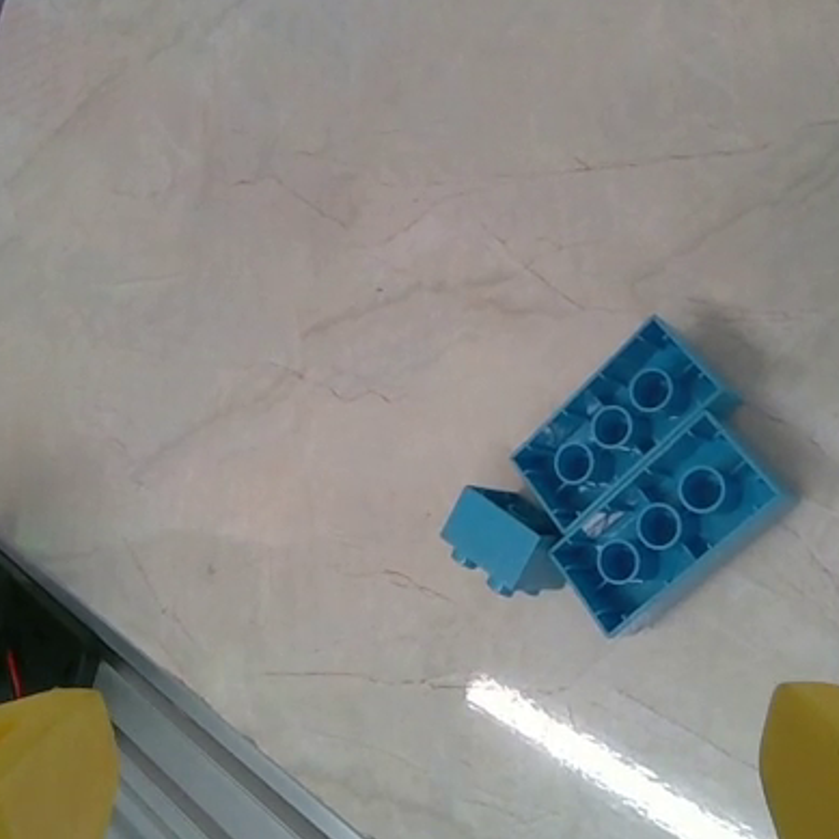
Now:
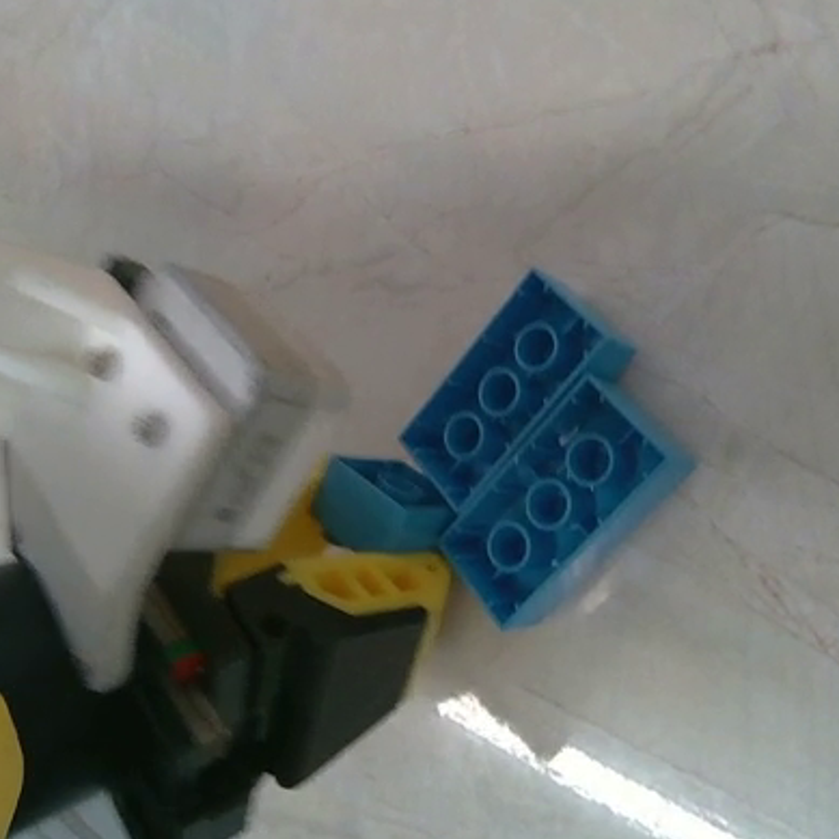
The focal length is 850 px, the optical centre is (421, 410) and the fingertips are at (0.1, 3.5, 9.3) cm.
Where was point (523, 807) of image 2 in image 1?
[614, 799]
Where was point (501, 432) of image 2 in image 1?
[612, 462]
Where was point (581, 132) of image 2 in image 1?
[700, 179]
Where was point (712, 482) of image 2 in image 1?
[814, 516]
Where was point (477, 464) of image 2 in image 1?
[587, 489]
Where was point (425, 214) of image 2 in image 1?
[542, 243]
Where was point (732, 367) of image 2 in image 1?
[838, 411]
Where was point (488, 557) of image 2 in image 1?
[597, 569]
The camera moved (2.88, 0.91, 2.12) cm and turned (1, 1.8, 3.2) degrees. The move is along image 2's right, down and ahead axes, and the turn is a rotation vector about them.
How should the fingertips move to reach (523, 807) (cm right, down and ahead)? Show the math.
Same point in image 1: (614, 799)
Lens distortion: small
Corrected for the turn = (614, 799) rotated by (-1, -1.8, -3.2) degrees = (609, 804)
Disparity in x = 609 - 523 = 86 px
Pixels from centre = 609 - 421 = 188 px
Depth = (focal length · move right - pixels from centre · move ahead) / disparity = (850 · 2.88 - 188 · 2.12) / 86 = (2448 - 398.56) / 86 = 2049.44 / 86 = 23.8 cm
Right of the camera = (x - centre x) · depth / focal length = (523 - 421) · 23.8 / 850 = 2.9 cm
Down from the camera = (y - centre y) · depth / focal length = (807 - 410) · 23.8 / 850 = 11.1 cm
From the fingertips = (right, down, depth) - fingertips = (2.9, 11.1, 23.8) - (0.1, 3.5, 9.3) = (2.8, 7.6, 14.5) cm
Between the fingers? no
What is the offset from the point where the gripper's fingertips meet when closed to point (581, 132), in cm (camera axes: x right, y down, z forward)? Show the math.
Same point in image 1: (700, 179)
Lens distortion: small
Corrected for the turn = (700, 179) rotated by (-1, -1.8, -3.2) degrees = (657, 183)
Disparity in x = 657 - 581 = 76 px
Pixels from centre = 657 - 421 = 236 px
Depth = (focal length · move right - pixels from centre · move ahead) / disparity = (850 · 2.88 - 236 · 2.12) / 76 = (2448 - 500.32) / 76 = 1947.68 / 76 = 25.6 cm
Right of the camera = (x - centre x) · depth / focal length = (581 - 421) · 25.6 / 850 = 4.8 cm
Down from the camera = (y - centre y) · depth / focal length = (132 - 410) · 25.6 / 850 = -8.4 cm
From the fingertips = (right, down, depth) - fingertips = (4.8, -8.4, 25.6) - (0.1, 3.5, 9.3) = (4.7, -11.9, 16.3) cm
Between the fingers? no
